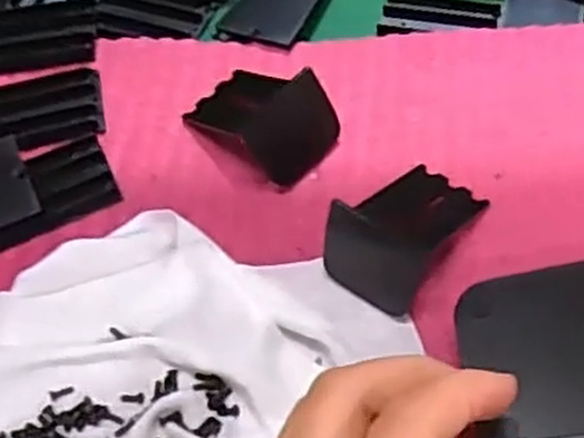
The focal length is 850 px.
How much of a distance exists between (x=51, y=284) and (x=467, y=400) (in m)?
0.169

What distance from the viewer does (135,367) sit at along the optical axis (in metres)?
0.304

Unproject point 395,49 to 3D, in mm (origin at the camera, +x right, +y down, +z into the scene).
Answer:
(45, -73, 370)

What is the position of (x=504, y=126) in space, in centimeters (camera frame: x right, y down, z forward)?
(8.6, -3.8, 34.2)

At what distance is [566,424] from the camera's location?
0.825ft

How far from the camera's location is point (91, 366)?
308 millimetres

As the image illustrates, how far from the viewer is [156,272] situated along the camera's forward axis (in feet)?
1.040

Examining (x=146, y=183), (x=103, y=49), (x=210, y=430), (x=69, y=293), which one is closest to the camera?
(x=210, y=430)

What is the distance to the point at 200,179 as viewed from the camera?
1.149ft

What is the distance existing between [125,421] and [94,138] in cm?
12.7

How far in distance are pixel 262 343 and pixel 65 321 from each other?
74 millimetres

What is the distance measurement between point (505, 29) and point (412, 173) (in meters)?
0.083

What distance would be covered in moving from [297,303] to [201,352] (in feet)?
0.123

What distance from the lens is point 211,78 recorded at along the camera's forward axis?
0.379 metres

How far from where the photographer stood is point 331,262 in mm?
307

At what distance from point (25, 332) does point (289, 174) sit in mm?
112

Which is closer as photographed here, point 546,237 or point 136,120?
point 546,237

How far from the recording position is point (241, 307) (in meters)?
0.301

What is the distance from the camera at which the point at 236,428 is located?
0.947ft

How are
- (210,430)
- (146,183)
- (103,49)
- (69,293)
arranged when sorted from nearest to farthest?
(210,430), (69,293), (146,183), (103,49)

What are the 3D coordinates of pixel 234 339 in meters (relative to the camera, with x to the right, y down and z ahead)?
(-0.020, 0.041, 0.294)

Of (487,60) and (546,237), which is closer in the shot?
(546,237)

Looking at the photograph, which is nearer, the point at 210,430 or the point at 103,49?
the point at 210,430
